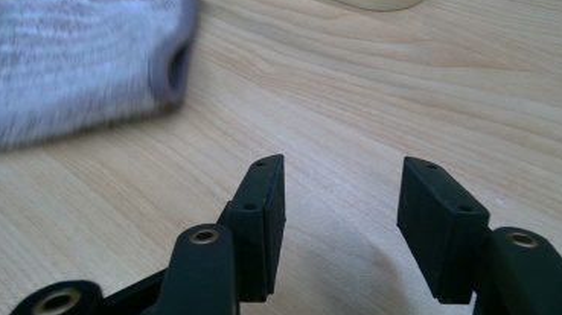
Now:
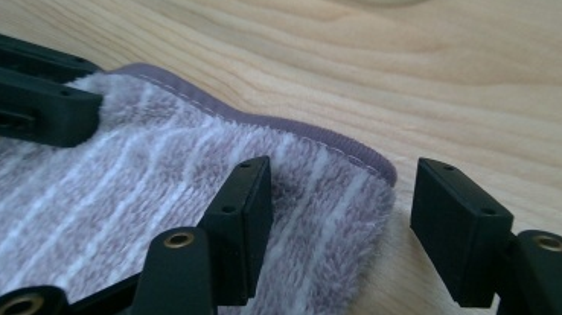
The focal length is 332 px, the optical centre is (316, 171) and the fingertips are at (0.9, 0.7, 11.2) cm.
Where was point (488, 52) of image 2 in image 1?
[452, 45]
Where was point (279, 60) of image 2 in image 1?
[288, 44]
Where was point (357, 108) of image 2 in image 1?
[346, 78]
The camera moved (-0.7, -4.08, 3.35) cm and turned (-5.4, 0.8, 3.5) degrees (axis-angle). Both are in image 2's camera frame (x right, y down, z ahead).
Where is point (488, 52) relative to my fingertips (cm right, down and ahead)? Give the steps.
In image 1: (452, 45)
Lens distortion: small
With the camera's turn undone = (452, 45) rotated by (5.4, -0.8, -3.5) degrees = (443, 0)
Shift in y = 0 - 52 = -52 px
Pixels from centre = 0 - 171 = -171 px
Depth = (focal length · move down - pixels from centre · move ahead) / shift = (332 · (-4.08) - (-171) · 3.35) / (-52) = (-1354.56 - (-572.85)) / (-52) = -781.71 / (-52) = 15.0 cm
Right of the camera = (x - centre x) · depth / focal length = (488 - 316) · 15.0 / 332 = 7.8 cm
Down from the camera = (y - centre y) · depth / focal length = (52 - 171) · 15.0 / 332 = -5.4 cm
From the fingertips = (right, down, depth) - fingertips = (7.8, -5.4, 15.0) - (0.9, 0.7, 11.2) = (6.9, -6.1, 3.8) cm
Between the fingers? no
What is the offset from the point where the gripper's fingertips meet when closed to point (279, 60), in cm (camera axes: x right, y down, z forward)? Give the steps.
In image 1: (288, 44)
Lens distortion: small
With the camera's turn undone = (288, 44) rotated by (5.4, -0.8, -3.5) degrees = (273, 9)
Shift in y = 9 - 60 = -51 px
Pixels from centre = 9 - 171 = -162 px
Depth = (focal length · move down - pixels from centre · move ahead) / shift = (332 · (-4.08) - (-162) · 3.35) / (-51) = (-1354.56 - (-542.7)) / (-51) = -811.86 / (-51) = 15.9 cm
Right of the camera = (x - centre x) · depth / focal length = (279 - 316) · 15.9 / 332 = -1.8 cm
Down from the camera = (y - centre y) · depth / focal length = (60 - 171) · 15.9 / 332 = -5.3 cm
From the fingertips = (right, down, depth) - fingertips = (-1.8, -5.3, 15.9) - (0.9, 0.7, 11.2) = (-2.7, -6.0, 4.7) cm
Between the fingers? no
